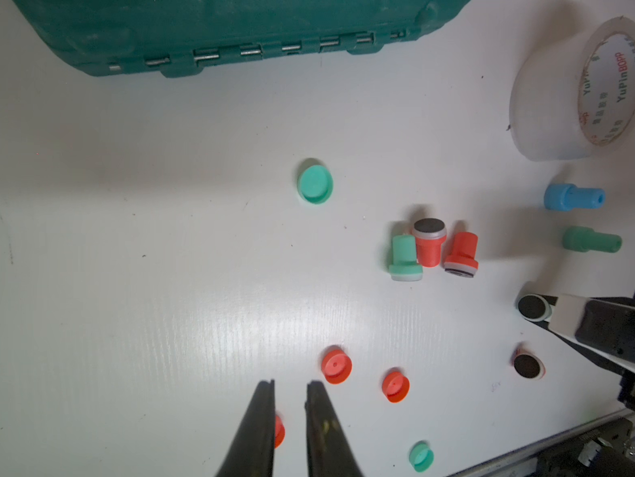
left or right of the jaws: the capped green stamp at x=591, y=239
right
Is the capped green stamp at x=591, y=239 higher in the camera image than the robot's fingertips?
yes
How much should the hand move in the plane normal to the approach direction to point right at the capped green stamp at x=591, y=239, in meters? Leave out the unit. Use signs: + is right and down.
0.318, 0.038
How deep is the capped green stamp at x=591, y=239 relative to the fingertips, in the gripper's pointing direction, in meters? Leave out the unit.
0.194
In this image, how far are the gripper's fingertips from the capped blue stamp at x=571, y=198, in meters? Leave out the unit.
0.337
